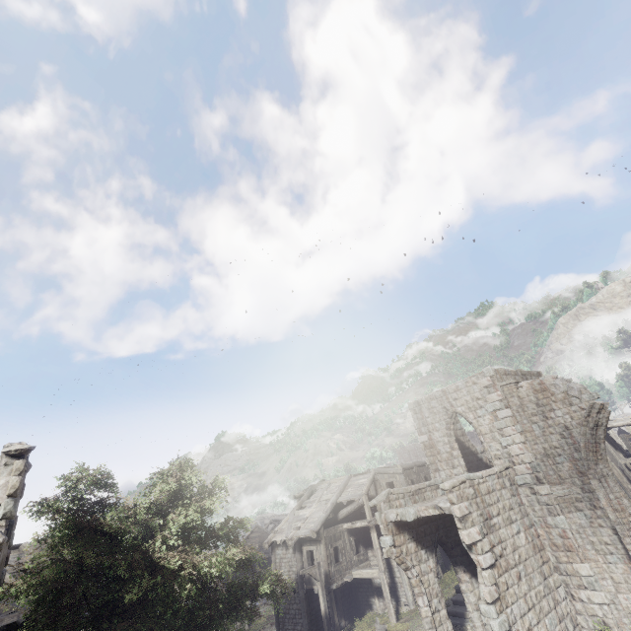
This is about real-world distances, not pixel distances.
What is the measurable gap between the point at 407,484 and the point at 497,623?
13172mm

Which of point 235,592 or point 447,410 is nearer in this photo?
point 235,592

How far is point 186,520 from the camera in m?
12.8

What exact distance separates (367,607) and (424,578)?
43.6 feet

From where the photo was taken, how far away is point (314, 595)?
69.9ft

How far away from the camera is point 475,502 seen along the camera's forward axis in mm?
12945

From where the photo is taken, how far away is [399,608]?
2064 cm

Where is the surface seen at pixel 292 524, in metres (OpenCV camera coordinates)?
(-1.75, 15.79, 23.89)

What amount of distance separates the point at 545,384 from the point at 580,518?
552 cm

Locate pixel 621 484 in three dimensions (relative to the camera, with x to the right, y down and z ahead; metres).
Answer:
(20.18, 11.15, 20.80)

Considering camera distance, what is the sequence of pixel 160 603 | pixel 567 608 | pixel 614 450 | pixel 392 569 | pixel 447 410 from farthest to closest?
pixel 614 450, pixel 392 569, pixel 447 410, pixel 567 608, pixel 160 603

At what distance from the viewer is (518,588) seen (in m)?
11.8

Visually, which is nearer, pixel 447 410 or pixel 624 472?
pixel 447 410

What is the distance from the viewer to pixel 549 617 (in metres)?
11.9

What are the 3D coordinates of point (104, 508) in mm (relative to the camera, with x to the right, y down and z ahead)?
(-8646, 7880, 12898)

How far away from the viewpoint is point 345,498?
918 inches

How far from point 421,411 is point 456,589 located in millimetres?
10007

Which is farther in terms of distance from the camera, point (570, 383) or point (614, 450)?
point (614, 450)

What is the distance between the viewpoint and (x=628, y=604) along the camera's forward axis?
11.8m

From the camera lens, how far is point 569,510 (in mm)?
13422

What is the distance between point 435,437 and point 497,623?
8931 mm

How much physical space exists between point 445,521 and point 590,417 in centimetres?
815

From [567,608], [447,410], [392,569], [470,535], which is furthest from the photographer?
[392,569]
